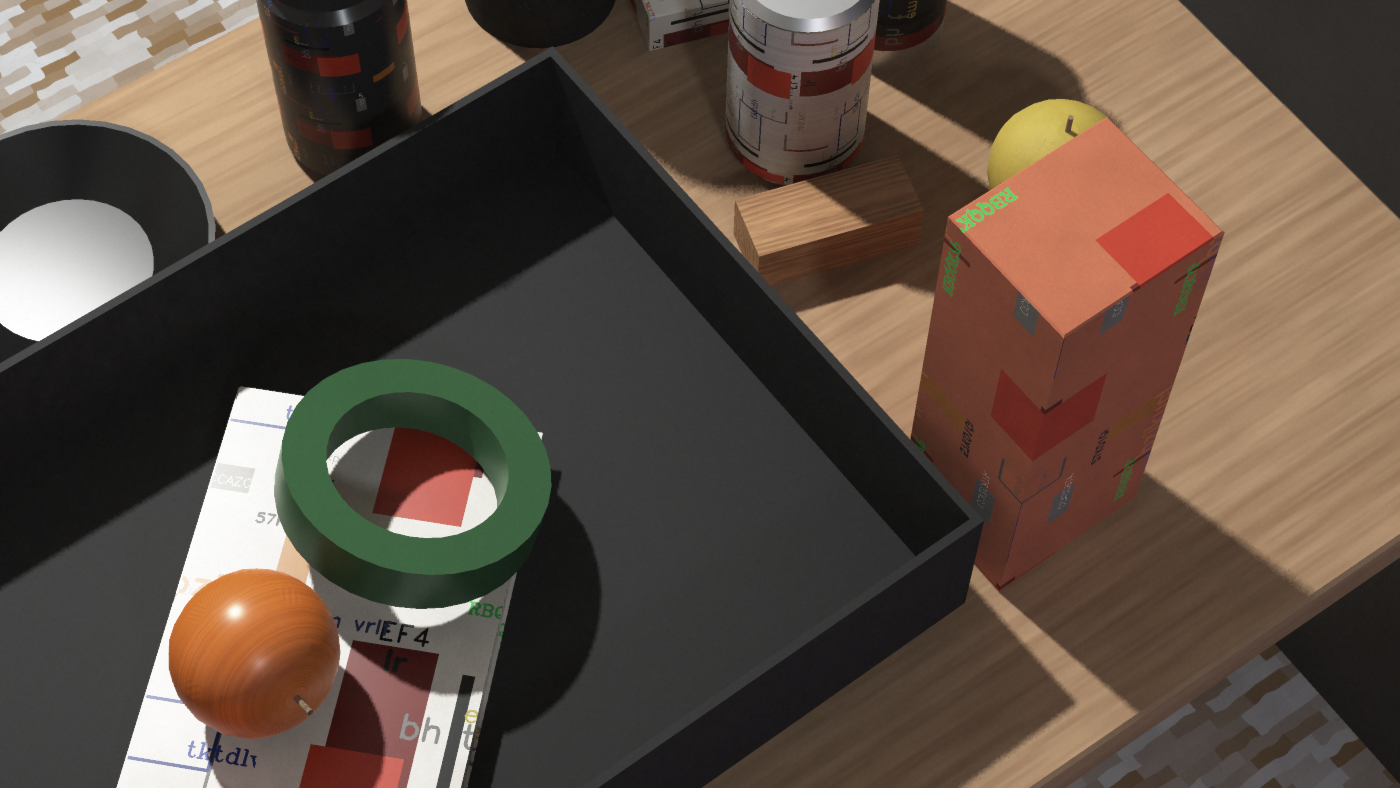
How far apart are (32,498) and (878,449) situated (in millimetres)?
367

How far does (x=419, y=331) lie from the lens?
3.769 feet

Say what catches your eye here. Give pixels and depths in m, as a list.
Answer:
- block (828, 221): 1.153 m

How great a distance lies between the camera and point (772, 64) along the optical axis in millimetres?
1118

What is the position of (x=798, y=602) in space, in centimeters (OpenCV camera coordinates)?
(4.2, 8.9, 108.2)

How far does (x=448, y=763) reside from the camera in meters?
1.024

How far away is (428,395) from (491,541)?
78 millimetres

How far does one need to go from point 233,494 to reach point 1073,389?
366 mm

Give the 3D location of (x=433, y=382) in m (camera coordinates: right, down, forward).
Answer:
(-0.113, -0.005, 1.079)

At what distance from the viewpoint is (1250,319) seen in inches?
45.73

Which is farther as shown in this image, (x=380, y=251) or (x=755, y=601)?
(x=380, y=251)

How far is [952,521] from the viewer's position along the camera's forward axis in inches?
40.90

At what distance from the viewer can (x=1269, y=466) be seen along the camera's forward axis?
1.122 metres

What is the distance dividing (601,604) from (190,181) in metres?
0.281

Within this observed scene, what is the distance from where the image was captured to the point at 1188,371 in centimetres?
114.7

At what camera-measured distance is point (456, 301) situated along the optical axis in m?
1.157

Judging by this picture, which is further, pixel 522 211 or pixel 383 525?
pixel 522 211

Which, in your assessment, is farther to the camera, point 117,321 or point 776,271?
point 776,271
